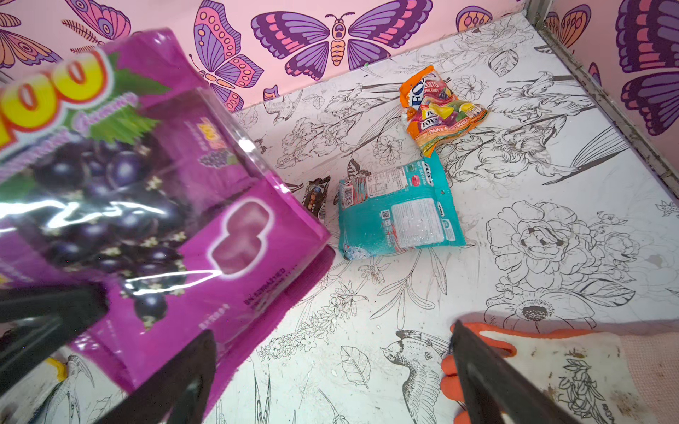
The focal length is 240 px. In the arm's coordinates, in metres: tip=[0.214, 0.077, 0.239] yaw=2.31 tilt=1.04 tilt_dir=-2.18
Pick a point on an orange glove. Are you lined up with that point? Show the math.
Orange glove: at (550, 359)
Going straight down, the gripper lands at: (403, 356)
Offset right in the image ≈ 0.138 m
Offset up in the image ≈ -0.001 m
Image right, in the arm's axes = (cos(yaw), sin(yaw)) = (cos(2.31), sin(2.31)) = (-0.674, 0.739)
Image up, in the arm's axes = (-sin(yaw), cos(yaw)) = (-0.739, -0.674)
Move = offset right * image right + offset up * image up = 0.138 * (-0.674, 0.739) + (-0.001) * (-0.739, -0.674) = (-0.092, 0.103) m
Target = tip + move = (0.214, 0.077) + (-0.092, 0.103) = (0.122, 0.180) m
Length of the move = sqrt((-0.092)^2 + 0.103^2) = 0.138 m
Lined up (within 0.02 m)? 0.138 >= 0.02, so no
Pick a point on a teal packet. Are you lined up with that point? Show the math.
Teal packet: at (396, 216)
Going straight down, the gripper lands at: (403, 356)
Offset right in the image ≈ 0.017 m, after correcting for the viewing angle (in raw pixels, the point is left of the landing spot)
Offset up in the image ≈ 0.157 m
Image right, in the arm's axes = (cos(yaw), sin(yaw)) = (cos(2.31), sin(2.31)) = (-0.674, 0.739)
Image up, in the arm's axes = (-sin(yaw), cos(yaw)) = (-0.739, -0.674)
Move = offset right * image right + offset up * image up = 0.017 * (-0.674, 0.739) + 0.157 * (-0.739, -0.674) = (-0.127, -0.093) m
Target = tip + move = (0.214, 0.077) + (-0.127, -0.093) = (0.087, -0.016) m
Length of the move = sqrt((-0.127)^2 + (-0.093)^2) = 0.157 m
Lined up (within 0.02 m)? 0.157 >= 0.02, so no
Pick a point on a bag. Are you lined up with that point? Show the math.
Bag: at (128, 202)
Going straight down, the gripper lands at: (403, 356)
Offset right in the image ≈ -0.068 m
Offset up in the image ≈ 0.044 m
Image right, in the arm's axes = (cos(yaw), sin(yaw)) = (cos(2.31), sin(2.31)) = (-0.674, 0.739)
Image up, in the arm's axes = (-sin(yaw), cos(yaw)) = (-0.739, -0.674)
Move = offset right * image right + offset up * image up = -0.068 * (-0.674, 0.739) + 0.044 * (-0.739, -0.674) = (0.013, -0.080) m
Target = tip + move = (0.214, 0.077) + (0.013, -0.080) = (0.227, -0.003) m
Length of the move = sqrt(0.013^2 + (-0.080)^2) = 0.081 m
Lined up (within 0.02 m)? 0.081 >= 0.02, so no
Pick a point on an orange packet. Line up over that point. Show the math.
Orange packet: at (440, 111)
Going straight down, the gripper lands at: (403, 356)
Offset right in the image ≈ 0.103 m
Offset up in the image ≈ 0.306 m
Image right, in the arm's axes = (cos(yaw), sin(yaw)) = (cos(2.31), sin(2.31)) = (-0.674, 0.739)
Image up, in the arm's axes = (-sin(yaw), cos(yaw)) = (-0.739, -0.674)
Move = offset right * image right + offset up * image up = 0.103 * (-0.674, 0.739) + 0.306 * (-0.739, -0.674) = (-0.296, -0.130) m
Target = tip + move = (0.214, 0.077) + (-0.296, -0.130) = (-0.082, -0.053) m
Length of the move = sqrt((-0.296)^2 + (-0.130)^2) = 0.323 m
Lined up before the move (within 0.02 m)? 0.323 >= 0.02, so no
